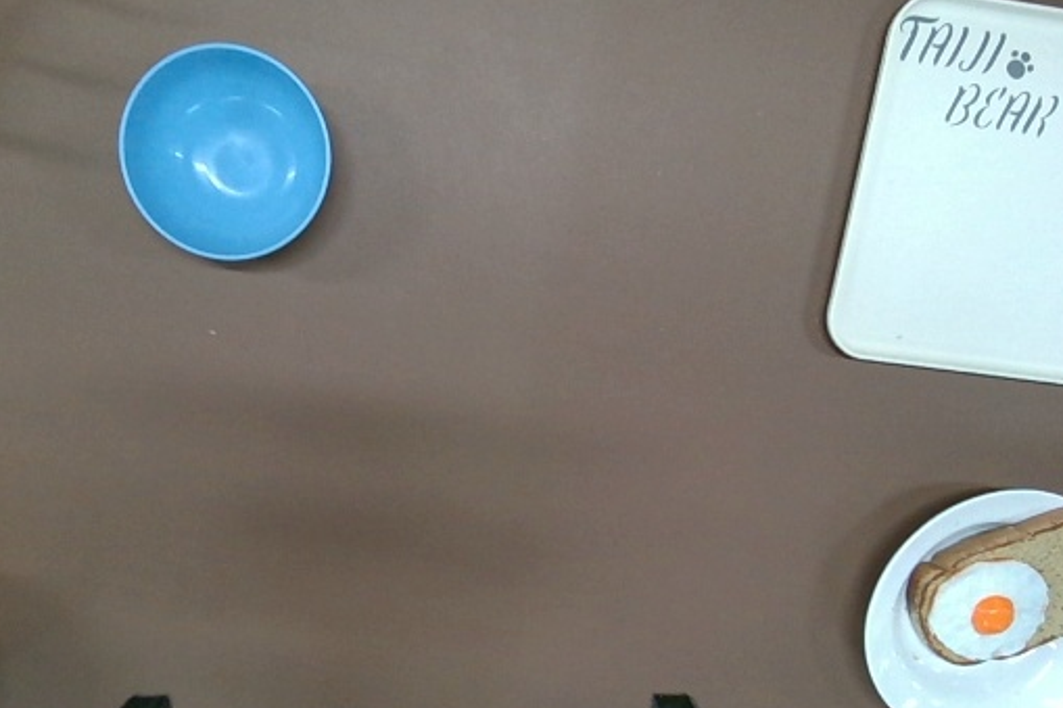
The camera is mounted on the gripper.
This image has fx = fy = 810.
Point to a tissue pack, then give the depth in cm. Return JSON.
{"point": null, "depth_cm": null}
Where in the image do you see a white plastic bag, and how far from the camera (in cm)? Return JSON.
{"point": null, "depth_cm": null}
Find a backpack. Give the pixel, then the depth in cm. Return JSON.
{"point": null, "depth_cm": null}
